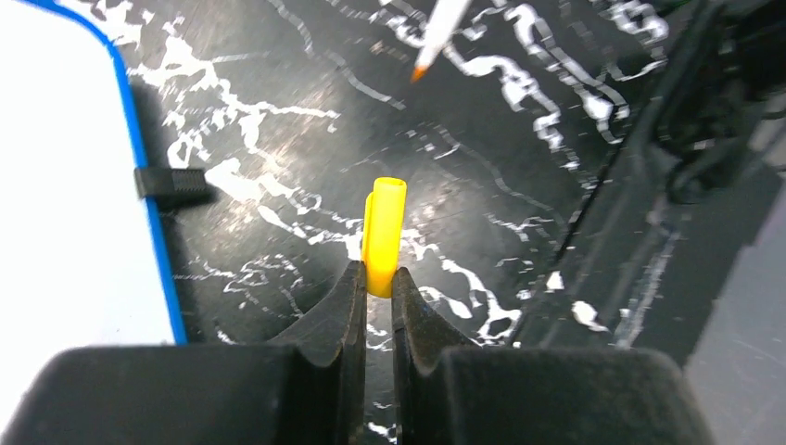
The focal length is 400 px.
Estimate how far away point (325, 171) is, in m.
0.222
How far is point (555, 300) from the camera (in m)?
0.250
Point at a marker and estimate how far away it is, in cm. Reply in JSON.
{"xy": [437, 19], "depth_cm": 24.4}
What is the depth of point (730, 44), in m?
0.275
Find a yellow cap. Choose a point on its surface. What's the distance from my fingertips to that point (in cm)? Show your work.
Where the fingertips would meet: at (379, 274), depth ≈ 14.9 cm
Yellow cap: at (386, 199), depth ≈ 13.1 cm
Ahead = object depth - fingertip depth = 13.1 - 14.9 = -1.8 cm
Right of the fingertips ≈ 0.2 cm
Down from the fingertips ≈ -2.6 cm
Total distance = √(ahead² + right² + down²) = √((-1.8)² + 0.2² + (-2.6)²) = 3.2 cm
